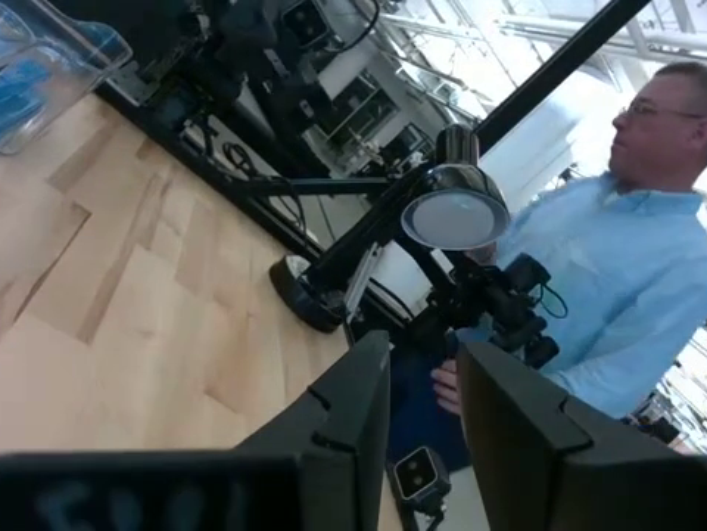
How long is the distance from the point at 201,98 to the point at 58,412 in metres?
0.514

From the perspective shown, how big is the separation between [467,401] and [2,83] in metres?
0.417

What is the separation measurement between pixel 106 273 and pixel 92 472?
32.3 centimetres

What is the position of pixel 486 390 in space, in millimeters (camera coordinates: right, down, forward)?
(24, 22, 82)

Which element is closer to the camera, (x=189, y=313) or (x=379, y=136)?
(x=189, y=313)

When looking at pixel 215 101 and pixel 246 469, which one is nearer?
pixel 246 469

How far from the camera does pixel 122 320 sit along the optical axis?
12.15 inches

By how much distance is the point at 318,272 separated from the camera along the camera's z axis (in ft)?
1.948

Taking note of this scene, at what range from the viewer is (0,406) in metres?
0.219

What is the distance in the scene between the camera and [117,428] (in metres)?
0.254

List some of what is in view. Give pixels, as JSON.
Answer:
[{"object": "light blue shirt", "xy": [614, 280]}]

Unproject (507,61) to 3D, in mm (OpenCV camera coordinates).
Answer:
(1357, -1793, 4111)

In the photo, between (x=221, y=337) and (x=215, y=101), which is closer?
(x=221, y=337)

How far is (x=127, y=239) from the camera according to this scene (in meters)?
0.367

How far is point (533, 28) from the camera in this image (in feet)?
12.953

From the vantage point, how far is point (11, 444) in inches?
8.31

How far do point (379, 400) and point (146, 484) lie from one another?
52 mm

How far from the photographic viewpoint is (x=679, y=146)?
2.336ft
